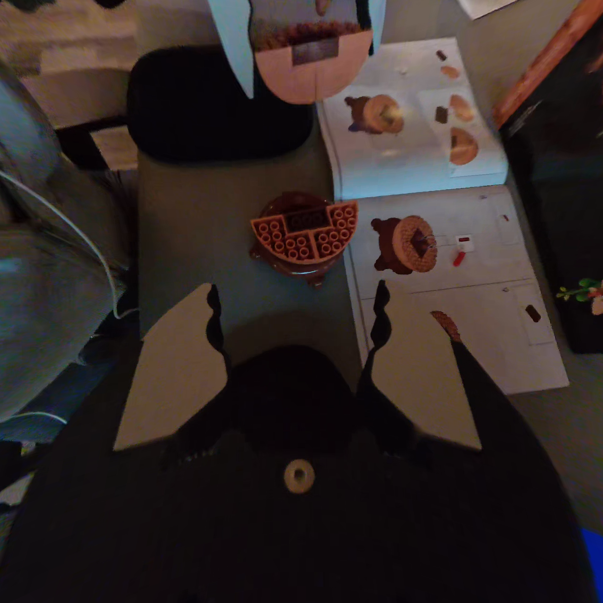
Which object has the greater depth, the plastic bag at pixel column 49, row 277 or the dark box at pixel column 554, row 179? The dark box
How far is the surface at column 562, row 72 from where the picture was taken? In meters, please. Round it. 0.21 m
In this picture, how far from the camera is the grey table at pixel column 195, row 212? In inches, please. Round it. 10 in
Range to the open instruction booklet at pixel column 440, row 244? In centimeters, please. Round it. 24 cm
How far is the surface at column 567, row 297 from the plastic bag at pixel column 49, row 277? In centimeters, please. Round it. 41 cm
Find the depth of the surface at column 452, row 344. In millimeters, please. 85 mm
